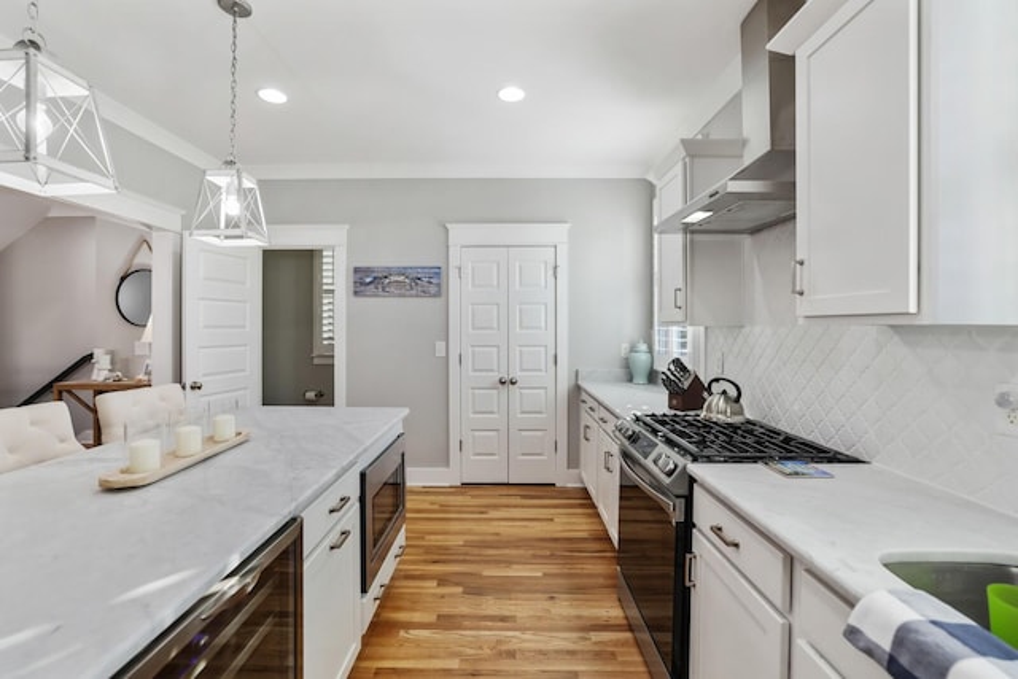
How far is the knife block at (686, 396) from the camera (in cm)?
267.6
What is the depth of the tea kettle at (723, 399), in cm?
229.3
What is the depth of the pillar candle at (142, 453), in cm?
132.2
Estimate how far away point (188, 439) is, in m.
1.518
